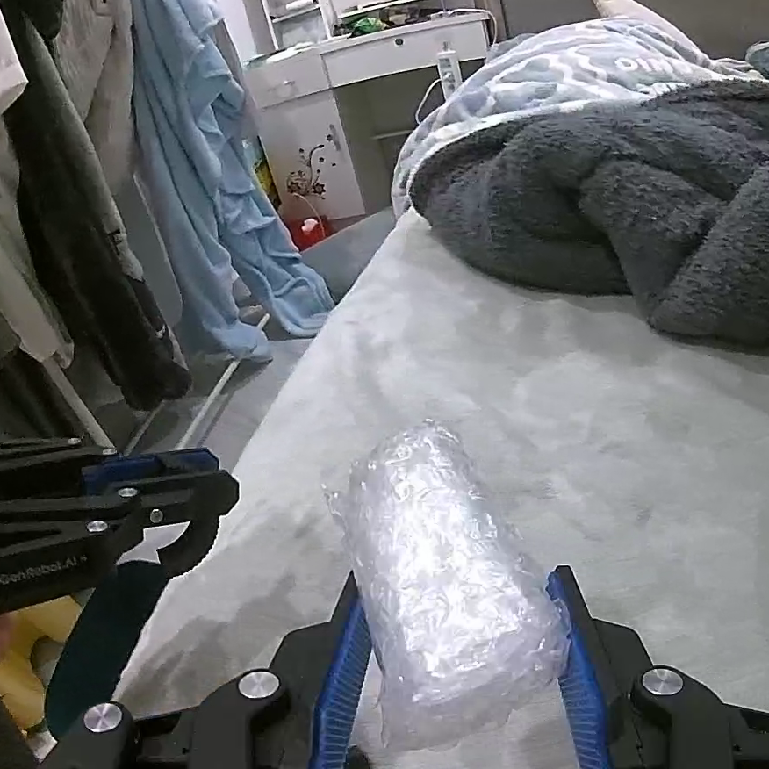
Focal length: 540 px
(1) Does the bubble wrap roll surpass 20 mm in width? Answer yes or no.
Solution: yes
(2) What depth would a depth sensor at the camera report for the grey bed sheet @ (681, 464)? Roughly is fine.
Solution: around 253 mm
